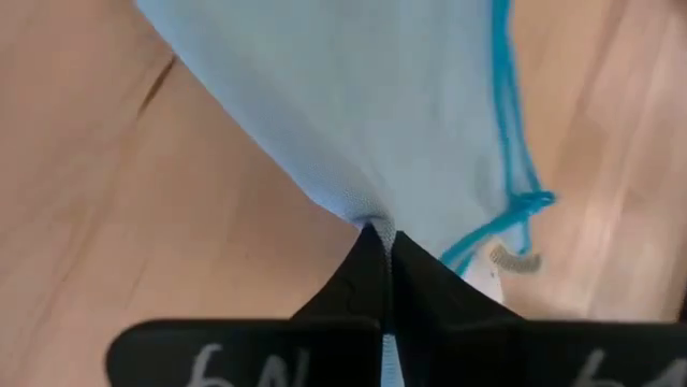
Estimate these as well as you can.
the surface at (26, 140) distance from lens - 11.9 centimeters
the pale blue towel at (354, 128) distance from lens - 17.5 centimeters
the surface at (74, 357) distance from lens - 12.9 centimeters
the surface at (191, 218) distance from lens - 14.3 centimeters
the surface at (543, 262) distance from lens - 24.1 centimeters
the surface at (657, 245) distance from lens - 30.8 centimeters
